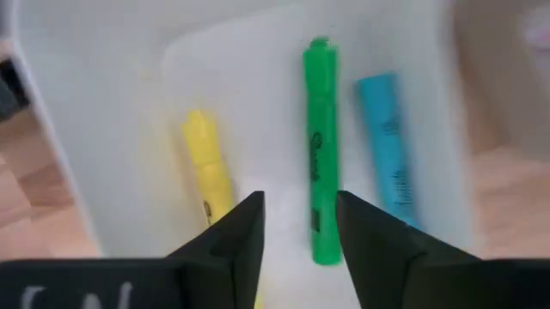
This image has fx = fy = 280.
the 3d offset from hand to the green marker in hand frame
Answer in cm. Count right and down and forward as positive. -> [+1.2, -0.7, +4.0]
